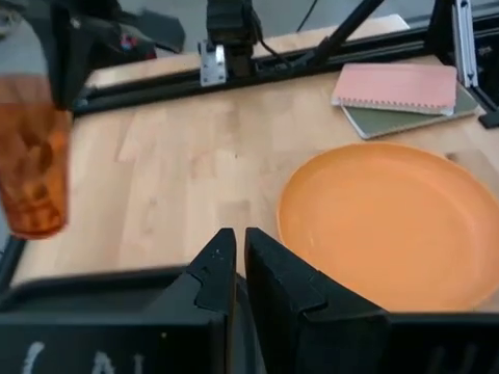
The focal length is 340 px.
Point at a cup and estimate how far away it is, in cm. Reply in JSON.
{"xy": [21, 125], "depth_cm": 29.5}
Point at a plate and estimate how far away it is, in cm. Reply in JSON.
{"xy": [392, 221], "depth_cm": 43.8}
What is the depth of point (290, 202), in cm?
46.5
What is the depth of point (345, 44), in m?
0.712
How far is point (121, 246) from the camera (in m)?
0.496
